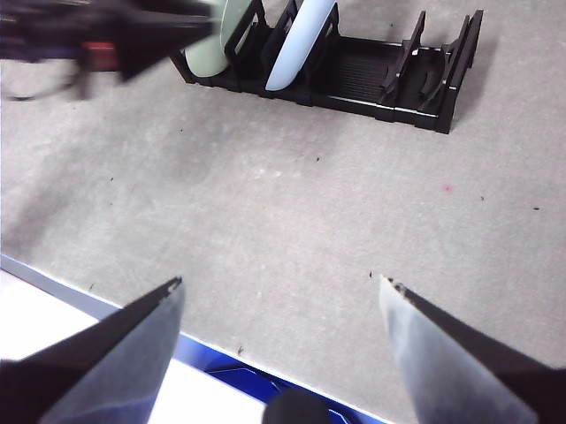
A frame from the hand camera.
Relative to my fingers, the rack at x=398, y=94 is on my right.
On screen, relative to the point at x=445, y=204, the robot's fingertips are lower.
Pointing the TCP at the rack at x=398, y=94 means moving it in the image up.
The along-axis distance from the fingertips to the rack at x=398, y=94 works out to 40.7 cm.
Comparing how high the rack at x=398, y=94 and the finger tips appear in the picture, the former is higher.
